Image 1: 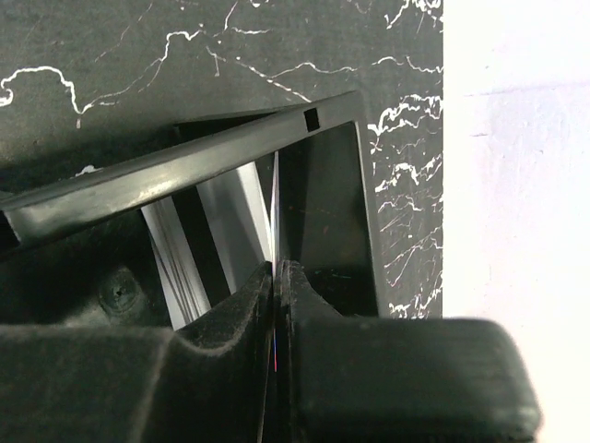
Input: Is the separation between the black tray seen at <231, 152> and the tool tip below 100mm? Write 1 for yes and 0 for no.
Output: 1
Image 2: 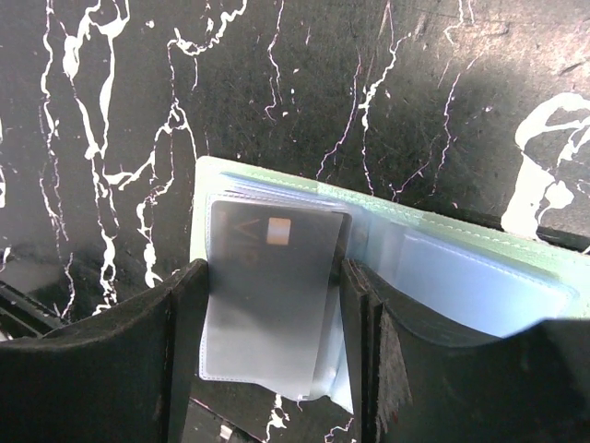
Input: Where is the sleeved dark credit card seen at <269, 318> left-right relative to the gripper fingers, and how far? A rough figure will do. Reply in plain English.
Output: 3mm to the left, approximately.
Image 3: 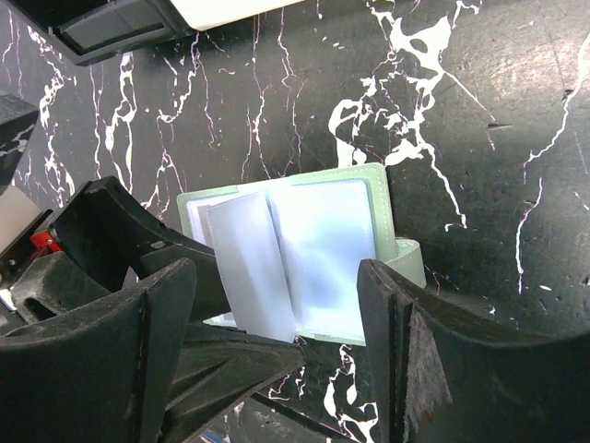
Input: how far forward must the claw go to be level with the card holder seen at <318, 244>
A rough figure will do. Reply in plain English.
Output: Approximately 43mm.
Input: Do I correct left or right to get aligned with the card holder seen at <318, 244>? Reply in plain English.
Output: Pretty sure it's right.
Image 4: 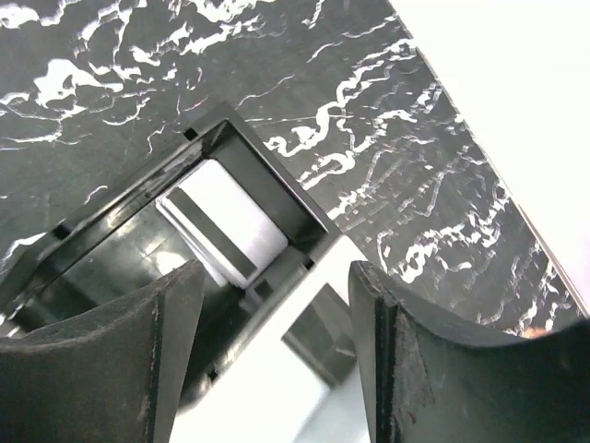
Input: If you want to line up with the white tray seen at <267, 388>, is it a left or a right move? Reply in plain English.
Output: Left, that's it.
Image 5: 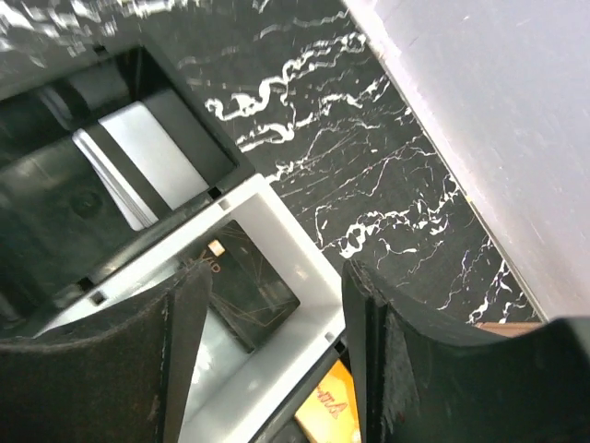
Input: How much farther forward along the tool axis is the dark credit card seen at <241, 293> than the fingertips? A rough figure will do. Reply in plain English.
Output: About 59mm, forward only.
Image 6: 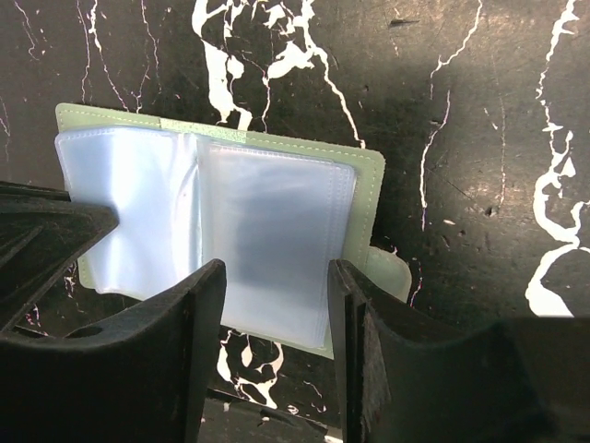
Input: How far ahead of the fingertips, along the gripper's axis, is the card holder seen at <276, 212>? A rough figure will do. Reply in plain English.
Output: Around 22mm to go.
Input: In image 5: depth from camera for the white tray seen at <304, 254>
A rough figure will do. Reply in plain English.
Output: Roughly 253mm.
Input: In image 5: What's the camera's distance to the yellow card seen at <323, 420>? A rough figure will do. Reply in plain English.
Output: Approximately 286mm.
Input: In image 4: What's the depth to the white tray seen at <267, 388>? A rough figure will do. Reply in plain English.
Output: The camera is 290mm from the white tray seen at <267, 388>.
